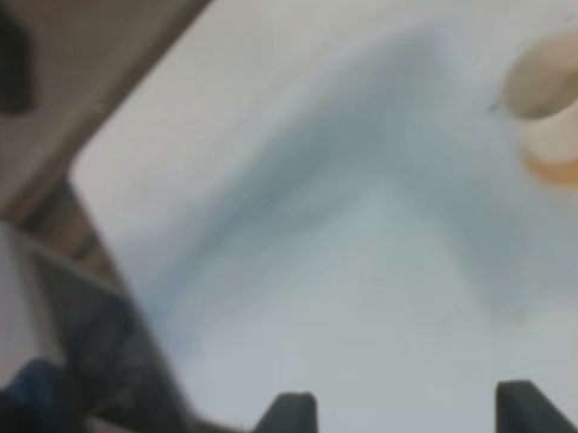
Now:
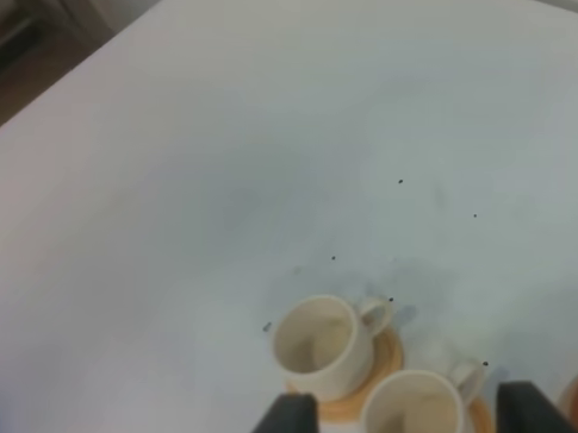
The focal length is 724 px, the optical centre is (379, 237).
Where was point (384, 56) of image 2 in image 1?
out of view
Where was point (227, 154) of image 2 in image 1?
out of view
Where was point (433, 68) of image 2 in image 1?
out of view
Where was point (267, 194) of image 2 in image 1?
out of view
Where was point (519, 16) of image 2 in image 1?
out of view
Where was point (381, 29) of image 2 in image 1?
out of view
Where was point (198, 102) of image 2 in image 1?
out of view
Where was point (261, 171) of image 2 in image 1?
out of view
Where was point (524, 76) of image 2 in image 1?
out of view
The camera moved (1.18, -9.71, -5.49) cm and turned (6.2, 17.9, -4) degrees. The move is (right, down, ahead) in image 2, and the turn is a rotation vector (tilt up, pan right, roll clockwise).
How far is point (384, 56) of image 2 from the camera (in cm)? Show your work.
Same point in image 1: out of view, so can't triangulate
Depth by eye ≈ 61.6 cm
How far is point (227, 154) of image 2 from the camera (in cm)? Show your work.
Same point in image 1: out of view, so can't triangulate
Depth by eye ≈ 60.2 cm
